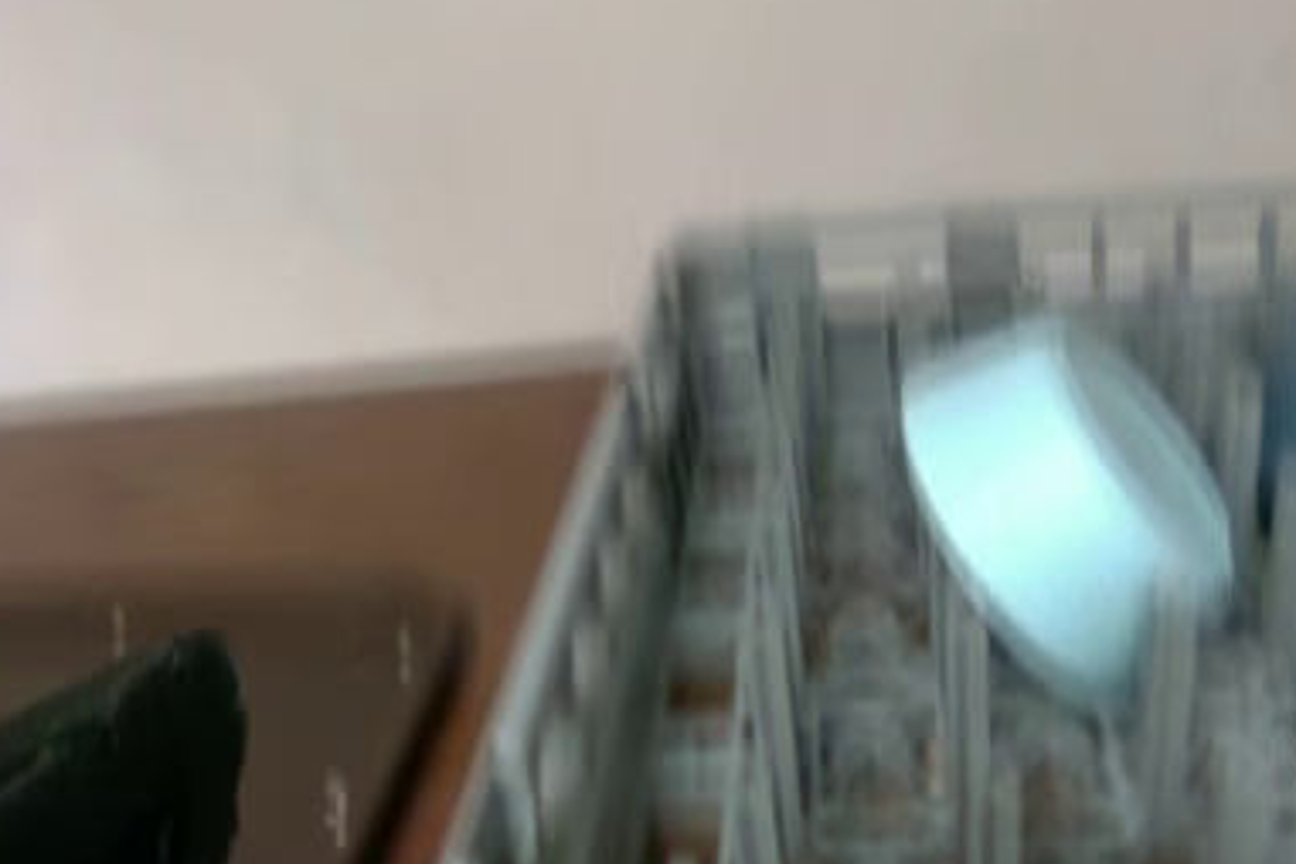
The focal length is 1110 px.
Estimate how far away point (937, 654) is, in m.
0.362
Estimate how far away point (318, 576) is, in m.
0.462
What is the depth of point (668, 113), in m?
0.590
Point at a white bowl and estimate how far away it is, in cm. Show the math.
Pixel: (1056, 464)
Endpoints: (963, 343), (1146, 618)
Size in pixels = sqrt((1146 - 963)^2 + (618 - 343)^2) = 330 px
Physical size: about 9.8 cm
Depth = focal length * physical size / size in pixels = 1110 * 9.8 / 330 = 33.0 cm
